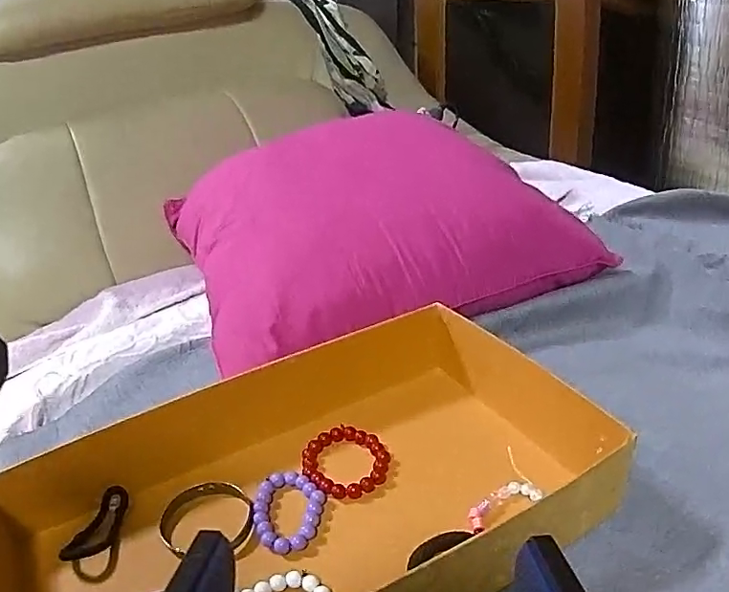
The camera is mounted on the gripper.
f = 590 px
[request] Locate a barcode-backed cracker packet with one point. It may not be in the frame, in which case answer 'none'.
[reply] none
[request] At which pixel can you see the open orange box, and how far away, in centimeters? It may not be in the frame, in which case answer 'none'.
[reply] column 456, row 581, 25.5cm
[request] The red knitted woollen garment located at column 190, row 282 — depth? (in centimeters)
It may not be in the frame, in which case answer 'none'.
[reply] none
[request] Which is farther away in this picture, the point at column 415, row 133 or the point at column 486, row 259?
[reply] The point at column 415, row 133.
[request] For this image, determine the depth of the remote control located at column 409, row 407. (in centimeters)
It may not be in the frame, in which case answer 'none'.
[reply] none
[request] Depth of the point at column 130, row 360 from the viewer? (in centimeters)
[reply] About 53.1cm.
